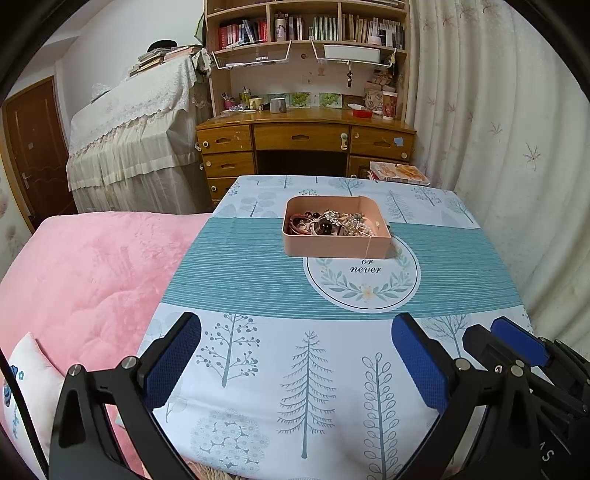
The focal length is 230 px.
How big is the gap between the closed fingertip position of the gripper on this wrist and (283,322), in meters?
0.18

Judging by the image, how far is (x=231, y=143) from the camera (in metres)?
1.11

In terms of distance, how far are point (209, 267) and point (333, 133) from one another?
0.94 m

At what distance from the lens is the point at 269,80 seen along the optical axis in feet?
4.12

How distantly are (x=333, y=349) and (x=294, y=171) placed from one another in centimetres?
130.1

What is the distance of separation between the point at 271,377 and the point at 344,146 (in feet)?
3.57

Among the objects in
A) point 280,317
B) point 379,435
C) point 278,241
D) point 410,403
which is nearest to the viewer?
point 379,435

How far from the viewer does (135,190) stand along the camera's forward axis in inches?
48.68

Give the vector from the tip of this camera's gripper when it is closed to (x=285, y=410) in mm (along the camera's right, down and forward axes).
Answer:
(-8, 144, 78)

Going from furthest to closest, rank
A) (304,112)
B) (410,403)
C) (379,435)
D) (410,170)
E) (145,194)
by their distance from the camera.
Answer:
(145,194) → (304,112) → (410,170) → (410,403) → (379,435)

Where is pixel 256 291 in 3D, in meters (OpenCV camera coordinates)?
(-0.056, 0.062, 0.335)

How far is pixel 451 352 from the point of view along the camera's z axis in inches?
9.24

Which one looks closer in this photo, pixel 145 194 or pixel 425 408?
pixel 425 408

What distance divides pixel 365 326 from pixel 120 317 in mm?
554

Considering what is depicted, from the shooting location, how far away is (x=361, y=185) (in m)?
0.57

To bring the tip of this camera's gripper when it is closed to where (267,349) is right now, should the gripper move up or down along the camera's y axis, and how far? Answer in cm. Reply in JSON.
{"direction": "down", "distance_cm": 9.0}

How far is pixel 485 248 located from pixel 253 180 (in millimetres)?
625

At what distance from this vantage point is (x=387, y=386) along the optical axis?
0.22 m

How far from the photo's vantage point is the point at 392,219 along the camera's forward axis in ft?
1.50

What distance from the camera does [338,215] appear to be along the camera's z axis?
1.436 feet

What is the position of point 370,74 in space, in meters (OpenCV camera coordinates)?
(0.512, -1.176, 1.109)

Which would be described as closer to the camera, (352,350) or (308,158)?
(352,350)

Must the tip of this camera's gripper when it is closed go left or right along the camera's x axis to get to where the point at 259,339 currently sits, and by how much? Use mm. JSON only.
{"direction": "left", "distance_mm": 44}

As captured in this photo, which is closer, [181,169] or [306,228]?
[306,228]

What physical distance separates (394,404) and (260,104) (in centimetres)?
159.7

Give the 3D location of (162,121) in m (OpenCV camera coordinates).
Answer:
(-0.762, -0.753, 1.002)

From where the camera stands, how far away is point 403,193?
0.54m
